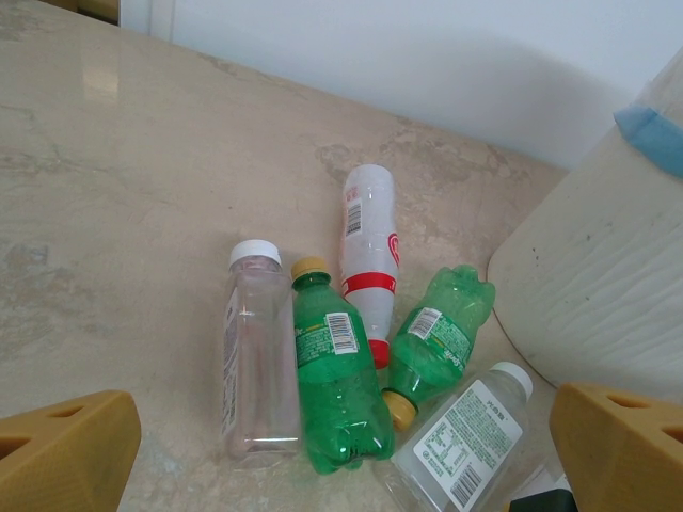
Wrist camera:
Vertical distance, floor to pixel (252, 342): 6.0 cm
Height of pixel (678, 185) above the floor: 21.4 cm
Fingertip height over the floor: 21.8 cm
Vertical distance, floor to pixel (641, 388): 6.2 cm
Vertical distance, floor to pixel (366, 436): 5.5 cm
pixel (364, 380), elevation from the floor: 5.6 cm
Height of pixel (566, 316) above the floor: 7.6 cm
